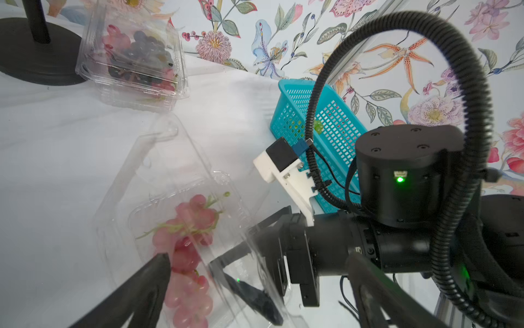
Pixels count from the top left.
Compute the distance along the gripper's forward axis from the finger tips to the green light at pixel 400,179. Answer: ~0.04 m
The green light at pixel 400,179, left of the hand or right of it? Answer: right
